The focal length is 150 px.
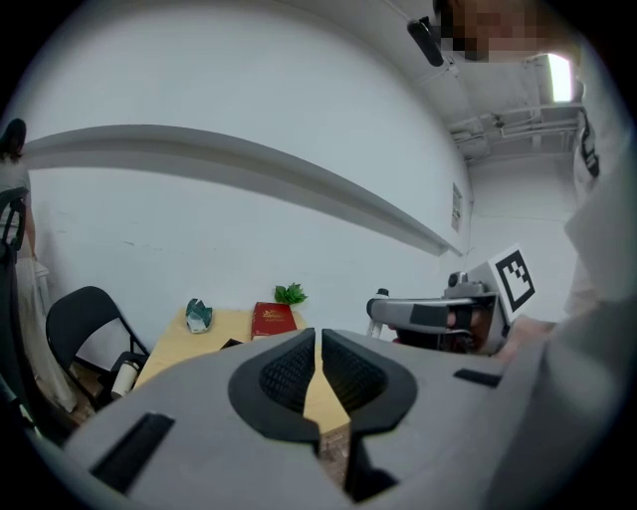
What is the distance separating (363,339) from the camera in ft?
0.279

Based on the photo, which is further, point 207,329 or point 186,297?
point 186,297

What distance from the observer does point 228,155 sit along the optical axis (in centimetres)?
57.1

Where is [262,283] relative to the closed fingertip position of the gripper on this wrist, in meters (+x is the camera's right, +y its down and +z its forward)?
(-0.297, 0.094, 0.627)

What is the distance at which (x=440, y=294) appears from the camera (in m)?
1.855

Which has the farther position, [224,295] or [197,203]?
[224,295]

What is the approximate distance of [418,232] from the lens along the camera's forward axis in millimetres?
1313

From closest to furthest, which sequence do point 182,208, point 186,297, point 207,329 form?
1. point 207,329
2. point 182,208
3. point 186,297

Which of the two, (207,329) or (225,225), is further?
(225,225)

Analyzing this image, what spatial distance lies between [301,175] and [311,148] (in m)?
0.174

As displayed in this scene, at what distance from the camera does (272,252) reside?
74.0 centimetres

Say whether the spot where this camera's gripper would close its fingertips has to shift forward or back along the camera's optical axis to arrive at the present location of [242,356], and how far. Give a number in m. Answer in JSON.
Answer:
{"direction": "back", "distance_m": 0.050}

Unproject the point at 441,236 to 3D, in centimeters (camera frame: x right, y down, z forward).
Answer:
(123.2, -18.3, 125.5)

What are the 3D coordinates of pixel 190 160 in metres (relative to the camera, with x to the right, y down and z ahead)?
(-0.587, -0.432, 0.496)

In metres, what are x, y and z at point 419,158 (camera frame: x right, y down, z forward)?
(0.834, -0.793, 0.977)

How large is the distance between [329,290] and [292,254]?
341 millimetres

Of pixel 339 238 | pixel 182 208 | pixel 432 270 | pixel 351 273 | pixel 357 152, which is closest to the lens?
pixel 182 208

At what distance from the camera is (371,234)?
1.023 meters

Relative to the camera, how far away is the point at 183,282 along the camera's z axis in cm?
56.2

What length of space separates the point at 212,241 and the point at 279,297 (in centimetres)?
43.1

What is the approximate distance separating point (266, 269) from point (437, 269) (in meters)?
2.051

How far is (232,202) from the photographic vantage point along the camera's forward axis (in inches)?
24.42

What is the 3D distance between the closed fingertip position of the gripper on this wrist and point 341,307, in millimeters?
951

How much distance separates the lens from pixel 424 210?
104.9 centimetres

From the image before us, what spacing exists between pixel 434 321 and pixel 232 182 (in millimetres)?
812

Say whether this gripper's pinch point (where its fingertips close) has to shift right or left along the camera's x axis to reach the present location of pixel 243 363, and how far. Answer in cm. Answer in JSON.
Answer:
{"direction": "left", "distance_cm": 4.1}

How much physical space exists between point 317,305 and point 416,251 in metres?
1.127
